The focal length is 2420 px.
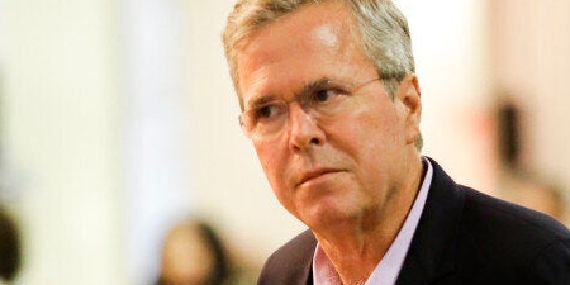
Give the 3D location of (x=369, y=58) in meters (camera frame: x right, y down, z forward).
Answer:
(0.12, -0.12, 3.40)

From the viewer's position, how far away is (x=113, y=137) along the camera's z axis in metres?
15.0

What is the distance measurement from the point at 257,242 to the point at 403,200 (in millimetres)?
11852

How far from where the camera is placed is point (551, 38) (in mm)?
16187

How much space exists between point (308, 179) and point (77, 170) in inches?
460

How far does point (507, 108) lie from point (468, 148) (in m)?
0.42

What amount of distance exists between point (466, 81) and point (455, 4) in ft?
1.78

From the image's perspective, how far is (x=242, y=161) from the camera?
15.3 m

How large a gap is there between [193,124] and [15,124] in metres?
1.14

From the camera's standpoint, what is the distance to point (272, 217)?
15.3 metres

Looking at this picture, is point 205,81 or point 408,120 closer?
point 408,120

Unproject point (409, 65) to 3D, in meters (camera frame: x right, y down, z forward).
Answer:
(0.18, -0.11, 3.55)

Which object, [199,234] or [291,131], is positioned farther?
[199,234]

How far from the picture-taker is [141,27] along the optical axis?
1498 centimetres

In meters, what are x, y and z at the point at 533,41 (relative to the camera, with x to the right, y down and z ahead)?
(1.69, -0.69, 16.45)

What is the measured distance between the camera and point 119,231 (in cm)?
1510

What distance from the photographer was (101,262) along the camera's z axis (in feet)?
49.6

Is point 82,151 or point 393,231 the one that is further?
point 82,151

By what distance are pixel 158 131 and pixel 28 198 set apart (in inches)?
37.6

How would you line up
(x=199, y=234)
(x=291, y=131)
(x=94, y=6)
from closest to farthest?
1. (x=291, y=131)
2. (x=199, y=234)
3. (x=94, y=6)

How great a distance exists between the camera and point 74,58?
1477 centimetres

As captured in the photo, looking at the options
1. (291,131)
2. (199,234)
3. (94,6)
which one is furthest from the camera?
(94,6)

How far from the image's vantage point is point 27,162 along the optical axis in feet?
48.7
